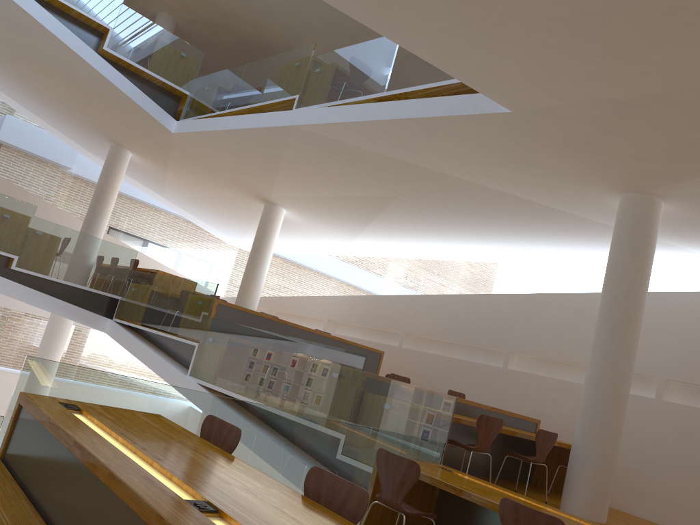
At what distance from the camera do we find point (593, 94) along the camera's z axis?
185 inches

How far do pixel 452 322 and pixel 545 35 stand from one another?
6385mm

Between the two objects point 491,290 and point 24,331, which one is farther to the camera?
point 24,331

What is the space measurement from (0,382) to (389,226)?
8.73 m

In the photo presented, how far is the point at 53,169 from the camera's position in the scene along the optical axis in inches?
521

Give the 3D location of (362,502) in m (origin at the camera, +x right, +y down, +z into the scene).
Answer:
(0.05, 0.93, 2.34)

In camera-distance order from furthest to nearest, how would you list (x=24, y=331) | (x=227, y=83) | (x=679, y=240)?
(x=24, y=331)
(x=227, y=83)
(x=679, y=240)

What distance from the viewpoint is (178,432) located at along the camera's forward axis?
3.05 m

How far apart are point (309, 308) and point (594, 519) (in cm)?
803

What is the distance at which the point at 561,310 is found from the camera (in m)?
8.58

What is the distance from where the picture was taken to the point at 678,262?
773 cm

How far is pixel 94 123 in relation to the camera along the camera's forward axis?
1155 centimetres

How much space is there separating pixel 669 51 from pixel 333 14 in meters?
7.85

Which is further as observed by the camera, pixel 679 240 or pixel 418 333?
pixel 418 333

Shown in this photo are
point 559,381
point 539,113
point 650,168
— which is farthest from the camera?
point 559,381

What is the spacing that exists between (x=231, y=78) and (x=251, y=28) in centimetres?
325

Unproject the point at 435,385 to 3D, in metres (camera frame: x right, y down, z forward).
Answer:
(1.38, 2.00, 9.81)

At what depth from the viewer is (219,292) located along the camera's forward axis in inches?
627

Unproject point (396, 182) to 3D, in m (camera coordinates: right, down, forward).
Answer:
(0.65, -1.11, 8.41)

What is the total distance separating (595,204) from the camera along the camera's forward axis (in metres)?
6.94

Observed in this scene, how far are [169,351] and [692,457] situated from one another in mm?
6719

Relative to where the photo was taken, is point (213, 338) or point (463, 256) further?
point (463, 256)

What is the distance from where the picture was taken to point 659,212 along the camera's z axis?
20.4 feet
